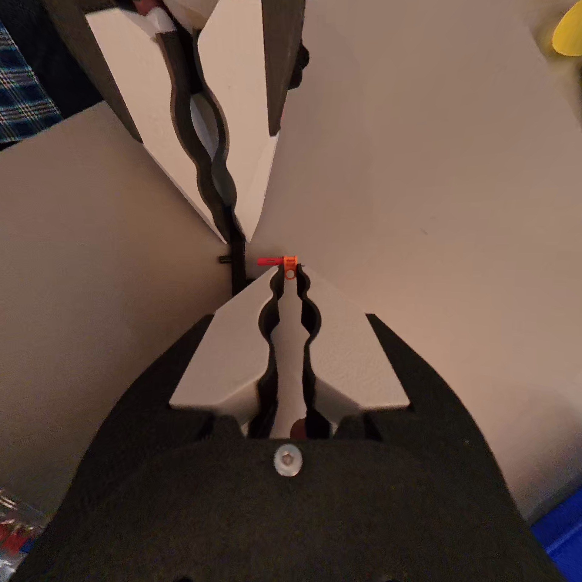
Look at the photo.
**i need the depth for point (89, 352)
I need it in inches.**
5.9 in

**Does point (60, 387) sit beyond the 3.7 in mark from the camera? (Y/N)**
Y

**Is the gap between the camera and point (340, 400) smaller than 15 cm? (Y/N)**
Y

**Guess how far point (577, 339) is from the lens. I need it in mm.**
198 mm

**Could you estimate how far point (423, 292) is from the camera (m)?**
0.181 m

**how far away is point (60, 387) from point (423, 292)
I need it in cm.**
24.6 cm

